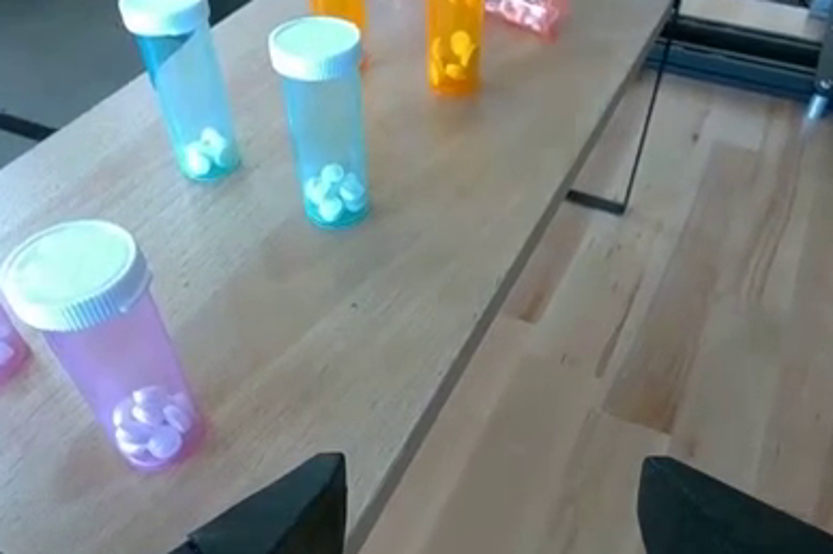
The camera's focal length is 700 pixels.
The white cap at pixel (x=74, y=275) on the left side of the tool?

Yep

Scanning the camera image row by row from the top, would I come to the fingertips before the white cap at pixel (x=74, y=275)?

Nope

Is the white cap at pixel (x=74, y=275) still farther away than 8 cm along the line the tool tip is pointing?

Nope

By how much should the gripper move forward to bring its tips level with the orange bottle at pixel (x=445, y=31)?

21.2 cm

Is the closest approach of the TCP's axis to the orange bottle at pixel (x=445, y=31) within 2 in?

Nope

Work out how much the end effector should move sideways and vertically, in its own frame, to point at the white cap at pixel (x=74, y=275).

8.2 cm to the left, 2.6 cm up

